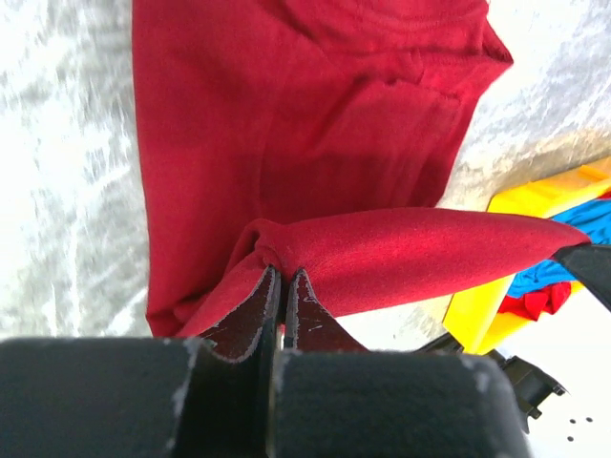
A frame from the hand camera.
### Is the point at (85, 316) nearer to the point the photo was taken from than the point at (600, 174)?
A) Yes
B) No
A

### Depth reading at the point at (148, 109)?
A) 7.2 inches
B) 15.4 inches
A

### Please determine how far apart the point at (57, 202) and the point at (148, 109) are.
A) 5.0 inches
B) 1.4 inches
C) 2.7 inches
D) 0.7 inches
C

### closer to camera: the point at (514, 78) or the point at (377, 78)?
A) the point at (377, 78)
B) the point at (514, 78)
A

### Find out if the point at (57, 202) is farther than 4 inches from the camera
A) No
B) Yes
B

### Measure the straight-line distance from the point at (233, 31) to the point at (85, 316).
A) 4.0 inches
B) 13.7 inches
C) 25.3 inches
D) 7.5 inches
D

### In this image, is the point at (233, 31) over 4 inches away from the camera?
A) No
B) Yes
B

